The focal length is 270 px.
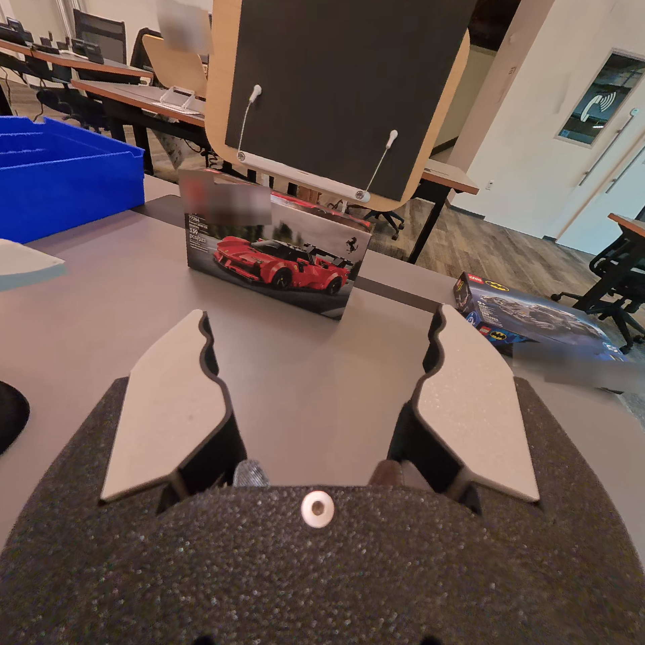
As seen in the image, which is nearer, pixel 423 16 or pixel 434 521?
pixel 434 521

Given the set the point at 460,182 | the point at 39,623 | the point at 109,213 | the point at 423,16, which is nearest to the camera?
the point at 39,623

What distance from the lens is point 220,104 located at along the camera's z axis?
0.40 meters

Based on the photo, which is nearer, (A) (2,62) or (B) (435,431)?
(B) (435,431)

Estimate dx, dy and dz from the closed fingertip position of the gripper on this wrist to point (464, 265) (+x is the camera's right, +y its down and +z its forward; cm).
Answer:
(138.3, -54.7, 248.4)

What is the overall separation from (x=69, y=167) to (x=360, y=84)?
0.43 metres

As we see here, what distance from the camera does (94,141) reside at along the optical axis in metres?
0.52

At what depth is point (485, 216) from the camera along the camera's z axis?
4.17 meters

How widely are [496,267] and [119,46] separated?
3.83 metres

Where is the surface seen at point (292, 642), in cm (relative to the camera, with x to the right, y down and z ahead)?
(-0.4, 4.3, 3.6)

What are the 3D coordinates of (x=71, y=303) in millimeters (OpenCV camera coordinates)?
(-307, -24, 330)

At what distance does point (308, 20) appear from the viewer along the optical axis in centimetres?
34.8

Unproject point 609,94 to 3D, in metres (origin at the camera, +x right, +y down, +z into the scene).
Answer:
(3.331, -2.638, 3.137)

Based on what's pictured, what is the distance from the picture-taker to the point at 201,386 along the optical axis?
0.08 meters

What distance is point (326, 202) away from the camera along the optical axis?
3224 mm

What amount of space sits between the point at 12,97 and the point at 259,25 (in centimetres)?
517.6

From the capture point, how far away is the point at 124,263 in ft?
1.34

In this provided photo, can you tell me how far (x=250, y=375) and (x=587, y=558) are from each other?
11.67 inches

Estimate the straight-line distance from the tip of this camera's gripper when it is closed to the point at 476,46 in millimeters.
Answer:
6259

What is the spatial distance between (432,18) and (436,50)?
0.105ft

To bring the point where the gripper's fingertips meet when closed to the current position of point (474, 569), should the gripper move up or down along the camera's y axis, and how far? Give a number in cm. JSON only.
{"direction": "down", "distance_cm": 4.8}

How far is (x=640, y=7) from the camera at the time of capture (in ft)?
9.01

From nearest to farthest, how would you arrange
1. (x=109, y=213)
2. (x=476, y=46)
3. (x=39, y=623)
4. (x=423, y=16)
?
(x=39, y=623) → (x=423, y=16) → (x=109, y=213) → (x=476, y=46)

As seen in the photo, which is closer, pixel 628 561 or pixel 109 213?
pixel 628 561

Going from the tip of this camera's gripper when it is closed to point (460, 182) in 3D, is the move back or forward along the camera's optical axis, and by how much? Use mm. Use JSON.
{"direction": "forward", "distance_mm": 1311}

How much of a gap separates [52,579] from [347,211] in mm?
3209

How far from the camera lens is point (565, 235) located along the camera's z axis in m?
4.04
